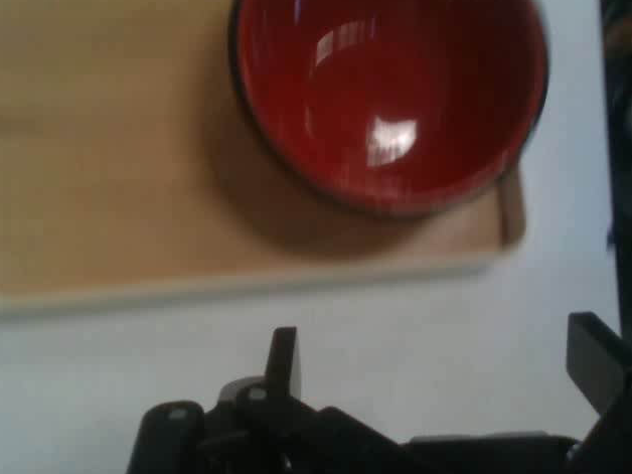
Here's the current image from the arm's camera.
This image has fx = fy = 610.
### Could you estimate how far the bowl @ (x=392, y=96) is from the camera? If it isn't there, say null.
33.2 cm

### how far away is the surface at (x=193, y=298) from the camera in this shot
32.6 cm

